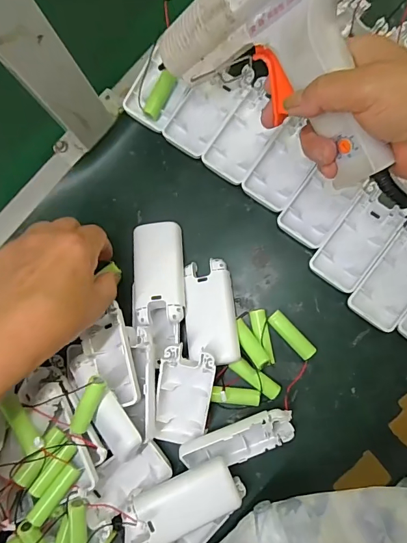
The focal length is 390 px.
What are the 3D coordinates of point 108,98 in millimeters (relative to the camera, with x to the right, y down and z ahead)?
(-92, -166, 401)

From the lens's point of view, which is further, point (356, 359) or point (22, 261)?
point (356, 359)

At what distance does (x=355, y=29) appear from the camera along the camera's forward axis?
0.374 metres

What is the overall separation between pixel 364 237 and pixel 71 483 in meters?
0.327

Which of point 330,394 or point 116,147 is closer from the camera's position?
point 330,394

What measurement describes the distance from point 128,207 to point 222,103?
0.132 m

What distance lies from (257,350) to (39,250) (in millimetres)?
189

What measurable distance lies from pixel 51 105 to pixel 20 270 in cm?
13.8

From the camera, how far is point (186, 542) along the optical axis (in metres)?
0.329

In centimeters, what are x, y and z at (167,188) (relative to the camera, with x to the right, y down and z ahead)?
(-3.4, -7.8, 38.5)

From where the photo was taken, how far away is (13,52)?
268 millimetres

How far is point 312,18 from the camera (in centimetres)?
25.6

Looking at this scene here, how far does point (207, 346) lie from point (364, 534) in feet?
0.554

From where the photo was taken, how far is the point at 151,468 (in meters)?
0.342

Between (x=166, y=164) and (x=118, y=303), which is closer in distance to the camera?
(x=118, y=303)

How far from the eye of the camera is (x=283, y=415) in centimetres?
31.2

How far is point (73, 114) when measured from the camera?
1.125ft

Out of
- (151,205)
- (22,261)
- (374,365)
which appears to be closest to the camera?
(22,261)

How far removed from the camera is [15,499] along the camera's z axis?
30.9cm

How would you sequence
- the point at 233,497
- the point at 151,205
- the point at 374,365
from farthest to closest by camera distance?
the point at 151,205
the point at 374,365
the point at 233,497

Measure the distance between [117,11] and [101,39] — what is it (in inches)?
1.44

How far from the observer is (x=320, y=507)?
25.1 cm

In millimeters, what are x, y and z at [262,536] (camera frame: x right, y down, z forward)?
(39, 175, 242)
